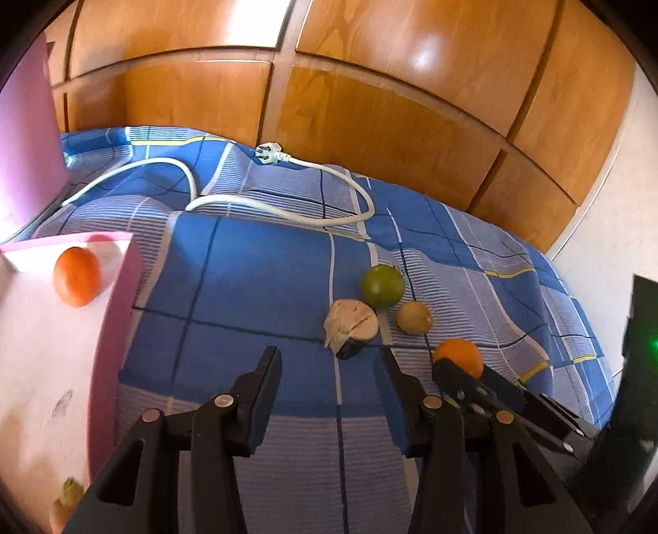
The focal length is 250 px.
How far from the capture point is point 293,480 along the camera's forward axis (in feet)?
0.322

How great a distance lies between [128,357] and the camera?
0.110 meters

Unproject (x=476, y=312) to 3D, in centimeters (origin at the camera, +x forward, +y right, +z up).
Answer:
(22.6, 15.4, -2.8)

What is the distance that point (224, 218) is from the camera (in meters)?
0.186

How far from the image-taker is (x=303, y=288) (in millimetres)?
183

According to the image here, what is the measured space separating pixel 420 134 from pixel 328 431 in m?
0.390

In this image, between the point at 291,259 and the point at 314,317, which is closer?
the point at 314,317

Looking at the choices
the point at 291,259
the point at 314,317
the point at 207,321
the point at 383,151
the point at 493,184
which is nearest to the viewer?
the point at 207,321

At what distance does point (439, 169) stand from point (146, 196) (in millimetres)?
413

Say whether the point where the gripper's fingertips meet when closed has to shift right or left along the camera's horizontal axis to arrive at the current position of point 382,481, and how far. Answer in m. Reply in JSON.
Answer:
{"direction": "right", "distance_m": 0.031}

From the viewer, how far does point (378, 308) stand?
19.1 cm

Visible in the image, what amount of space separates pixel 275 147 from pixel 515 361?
38.6cm

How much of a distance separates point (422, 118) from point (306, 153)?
0.183 meters

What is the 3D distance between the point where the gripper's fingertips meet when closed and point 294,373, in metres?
0.028

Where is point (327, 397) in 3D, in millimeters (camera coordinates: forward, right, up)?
(137, 1, -65)

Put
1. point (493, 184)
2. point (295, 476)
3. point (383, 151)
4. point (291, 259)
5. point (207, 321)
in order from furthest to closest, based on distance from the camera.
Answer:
point (493, 184) → point (383, 151) → point (291, 259) → point (207, 321) → point (295, 476)

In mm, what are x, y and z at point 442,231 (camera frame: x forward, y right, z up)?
(311, 156, 73)

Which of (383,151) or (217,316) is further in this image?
(383,151)

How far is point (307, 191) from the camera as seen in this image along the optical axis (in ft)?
0.851

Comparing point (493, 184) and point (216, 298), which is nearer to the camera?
point (216, 298)

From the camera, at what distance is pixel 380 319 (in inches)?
7.40

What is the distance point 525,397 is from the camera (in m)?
0.118

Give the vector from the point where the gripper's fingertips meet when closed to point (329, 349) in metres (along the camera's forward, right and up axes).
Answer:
(0.029, 0.002, -0.006)

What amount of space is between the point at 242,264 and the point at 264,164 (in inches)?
7.51

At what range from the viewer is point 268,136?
1.005ft

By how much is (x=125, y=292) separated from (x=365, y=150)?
0.348 meters

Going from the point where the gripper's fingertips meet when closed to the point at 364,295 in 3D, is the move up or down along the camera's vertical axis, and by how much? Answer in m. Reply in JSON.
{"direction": "up", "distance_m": 0.027}
